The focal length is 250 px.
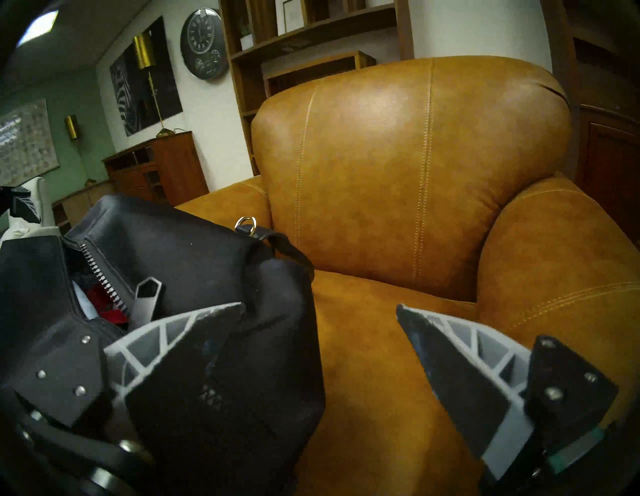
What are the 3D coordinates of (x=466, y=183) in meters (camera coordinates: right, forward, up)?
(0.268, 0.410, 0.107)

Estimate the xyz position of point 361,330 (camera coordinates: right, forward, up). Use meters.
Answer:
(0.065, 0.343, -0.126)

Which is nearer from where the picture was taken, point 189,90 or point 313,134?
point 313,134

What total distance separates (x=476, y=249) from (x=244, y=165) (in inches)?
81.68

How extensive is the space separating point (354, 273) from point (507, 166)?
362 mm

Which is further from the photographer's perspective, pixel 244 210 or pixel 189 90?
pixel 189 90

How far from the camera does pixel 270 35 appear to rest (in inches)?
54.91

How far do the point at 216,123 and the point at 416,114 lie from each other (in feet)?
7.07

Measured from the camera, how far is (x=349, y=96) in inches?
20.46

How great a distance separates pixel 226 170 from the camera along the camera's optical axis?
7.563 ft

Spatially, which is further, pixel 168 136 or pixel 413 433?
pixel 168 136

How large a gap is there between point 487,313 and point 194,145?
2.78 metres

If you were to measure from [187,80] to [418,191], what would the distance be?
8.413 feet

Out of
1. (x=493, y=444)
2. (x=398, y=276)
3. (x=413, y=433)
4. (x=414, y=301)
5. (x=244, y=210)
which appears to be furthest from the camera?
(x=244, y=210)

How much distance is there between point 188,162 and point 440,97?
2.53 metres

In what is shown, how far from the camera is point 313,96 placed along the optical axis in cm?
57.8

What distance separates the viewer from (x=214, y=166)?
2368 mm

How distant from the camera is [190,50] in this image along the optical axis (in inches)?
69.06

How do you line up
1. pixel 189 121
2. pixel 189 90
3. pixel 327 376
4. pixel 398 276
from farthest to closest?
pixel 189 121, pixel 189 90, pixel 398 276, pixel 327 376

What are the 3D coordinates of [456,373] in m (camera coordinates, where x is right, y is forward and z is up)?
(0.044, 0.070, -0.041)

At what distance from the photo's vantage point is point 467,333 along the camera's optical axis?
0.08 meters

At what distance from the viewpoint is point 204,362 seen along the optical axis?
8.5 centimetres

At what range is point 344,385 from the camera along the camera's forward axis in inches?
10.69
